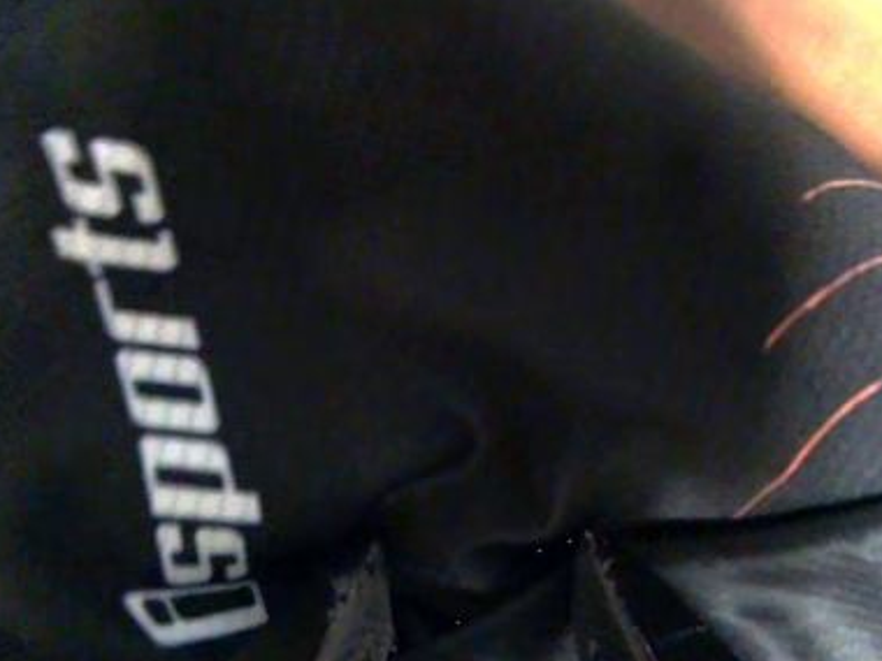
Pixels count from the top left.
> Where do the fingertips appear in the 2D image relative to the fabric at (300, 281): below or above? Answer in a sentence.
The fingertips appear below the fabric at (300, 281) in the 2D image.
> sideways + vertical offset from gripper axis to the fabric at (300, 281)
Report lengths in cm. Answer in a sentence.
To center the fabric at (300, 281) on the tool axis, the gripper moves 2.0 centimetres to the left and 3.5 centimetres up.
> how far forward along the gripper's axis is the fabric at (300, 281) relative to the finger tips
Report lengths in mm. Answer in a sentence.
Counting only the direction the gripper points, the fabric at (300, 281) is ahead of the jaw tips by 11 millimetres.
